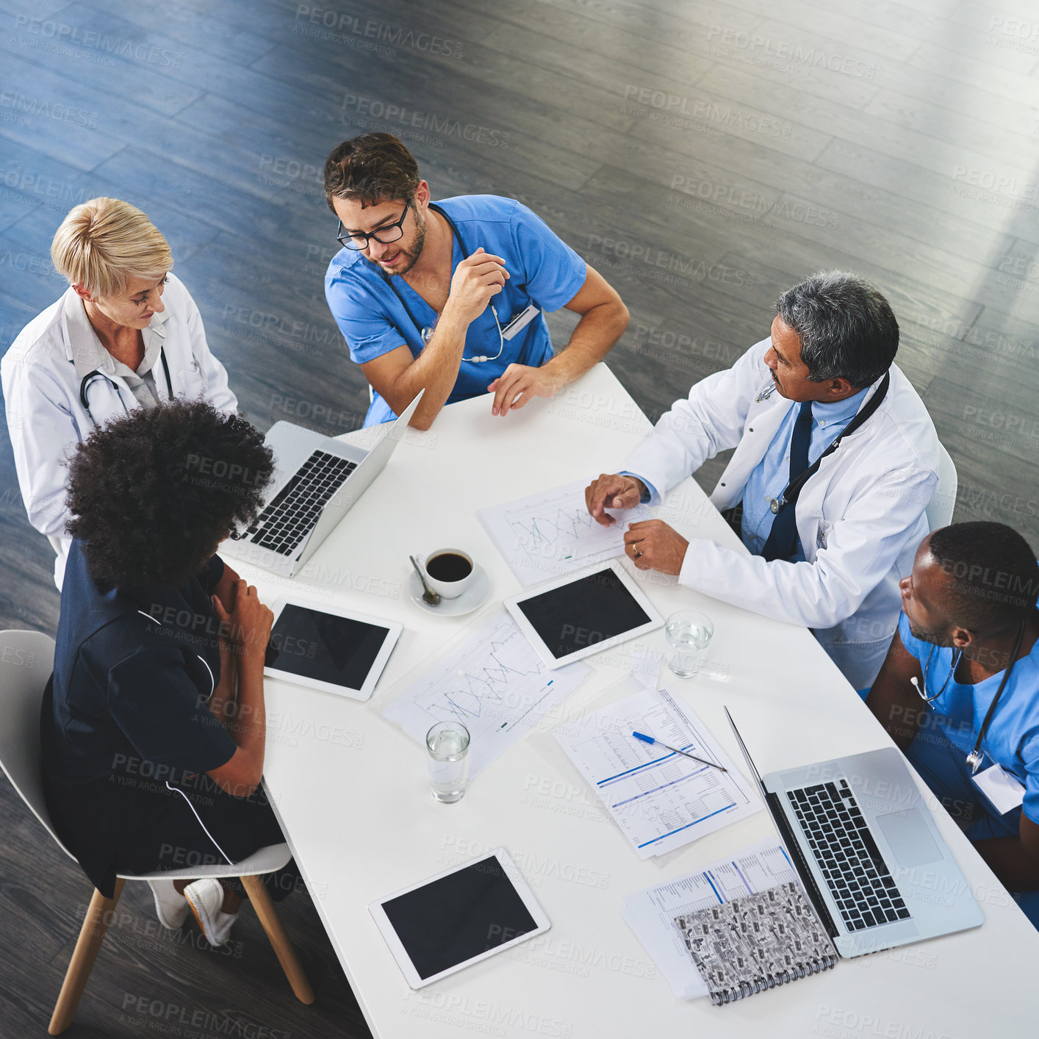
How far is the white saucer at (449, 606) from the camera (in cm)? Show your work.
Edges: (411, 599), (490, 585)
Real size across the line of sight ≈ 16.9 cm
Size in the image = √((490 - 411)² + (599 - 585)²) = 80 px
Focal length ≈ 960 px
Depth = focal length · real size / size in the image = 960 · 16.9 / 80 = 202.8 cm
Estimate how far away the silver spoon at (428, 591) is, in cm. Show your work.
Edges: (409, 556), (439, 604)
Real size across the line of sight ≈ 11.9 cm
Size in the image = √((439 - 409)² + (604 - 556)²) = 57 px
Depth = focal length · real size / size in the image = 960 · 11.9 / 57 = 200.4 cm
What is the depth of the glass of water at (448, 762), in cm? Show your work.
Edges: (449, 720), (449, 803)
Real size across the line of sight ≈ 14.8 cm
Size in the image = 803 - 720 = 83 px
Depth = focal length · real size / size in the image = 960 · 14.8 / 83 = 171.2 cm
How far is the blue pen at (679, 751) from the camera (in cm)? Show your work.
Edges: (632, 733), (727, 770)
Real size across the line of sight ≈ 19.4 cm
Size in the image = √((727 - 632)² + (770 - 733)²) = 102 px
Depth = focal length · real size / size in the image = 960 · 19.4 / 102 = 182.6 cm
